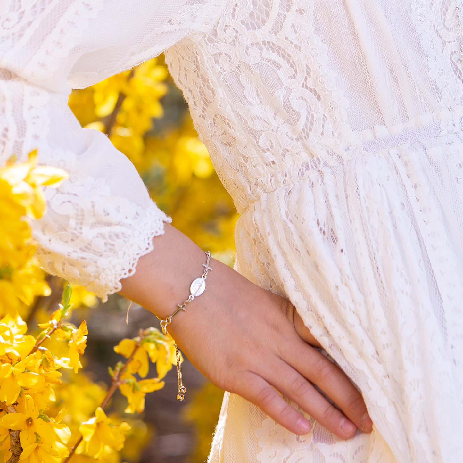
### Of the silver bracelet and the yellow flower at (101, 434), which sits deeper in the scene? Return JSON.
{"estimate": "yellow flower"}

